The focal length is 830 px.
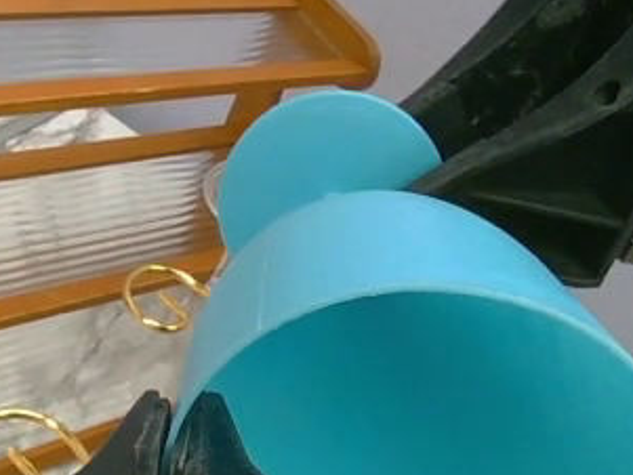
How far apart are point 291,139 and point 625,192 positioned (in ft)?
0.34

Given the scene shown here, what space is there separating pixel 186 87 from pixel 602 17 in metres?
0.28

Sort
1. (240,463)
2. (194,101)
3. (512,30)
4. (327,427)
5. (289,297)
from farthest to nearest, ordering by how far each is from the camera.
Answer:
(194,101) > (512,30) > (327,427) > (289,297) > (240,463)

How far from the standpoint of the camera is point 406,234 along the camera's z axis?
0.479 ft

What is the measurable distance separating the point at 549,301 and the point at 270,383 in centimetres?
7.6

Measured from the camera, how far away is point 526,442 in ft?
0.57

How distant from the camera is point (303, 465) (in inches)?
7.20

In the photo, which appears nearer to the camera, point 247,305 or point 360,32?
point 247,305

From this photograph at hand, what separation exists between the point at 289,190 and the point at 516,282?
14.6cm

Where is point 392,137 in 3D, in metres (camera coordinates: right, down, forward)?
(0.023, -0.031, 0.267)

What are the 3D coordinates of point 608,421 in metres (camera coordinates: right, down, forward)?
(0.054, 0.035, 0.158)

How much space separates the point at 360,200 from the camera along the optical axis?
169 millimetres

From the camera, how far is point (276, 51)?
2.062 feet

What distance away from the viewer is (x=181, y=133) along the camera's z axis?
683mm

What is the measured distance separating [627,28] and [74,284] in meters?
0.37

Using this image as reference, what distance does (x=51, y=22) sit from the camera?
501mm

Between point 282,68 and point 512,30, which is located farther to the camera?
point 282,68

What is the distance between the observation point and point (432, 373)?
0.19m

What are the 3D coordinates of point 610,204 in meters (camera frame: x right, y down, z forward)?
(0.089, -0.009, 0.266)

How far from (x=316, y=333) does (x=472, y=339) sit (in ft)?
0.11

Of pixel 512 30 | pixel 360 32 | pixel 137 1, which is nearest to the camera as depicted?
pixel 512 30

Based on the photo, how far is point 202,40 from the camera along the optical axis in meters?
0.58
